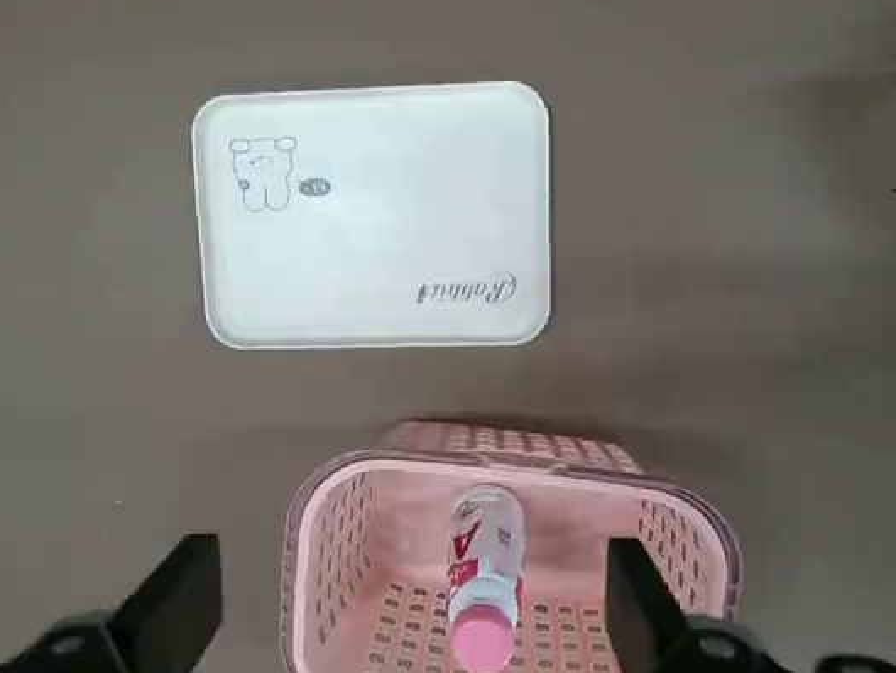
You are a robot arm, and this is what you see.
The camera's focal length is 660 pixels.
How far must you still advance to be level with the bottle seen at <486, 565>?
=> 27.8cm more.
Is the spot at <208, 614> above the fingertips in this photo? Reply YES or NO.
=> NO.
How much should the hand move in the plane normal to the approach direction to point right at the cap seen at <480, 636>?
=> The sideways and vertical offset from the gripper's axis to the cap seen at <480, 636> is 2.2cm right and 16.6cm down.
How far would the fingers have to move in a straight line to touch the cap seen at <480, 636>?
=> The fingertips are 28.3cm from the cap seen at <480, 636>.
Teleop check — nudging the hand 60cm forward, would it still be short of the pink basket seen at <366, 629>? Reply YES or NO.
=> NO.
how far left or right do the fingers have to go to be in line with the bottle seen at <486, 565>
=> Roughly 2.6cm right for the bottle seen at <486, 565>.
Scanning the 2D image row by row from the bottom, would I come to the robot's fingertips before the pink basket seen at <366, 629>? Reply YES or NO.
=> NO.
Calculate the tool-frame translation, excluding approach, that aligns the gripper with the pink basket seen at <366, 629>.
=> The sideways and vertical offset from the gripper's axis to the pink basket seen at <366, 629> is 6.9cm left and 24.1cm down.
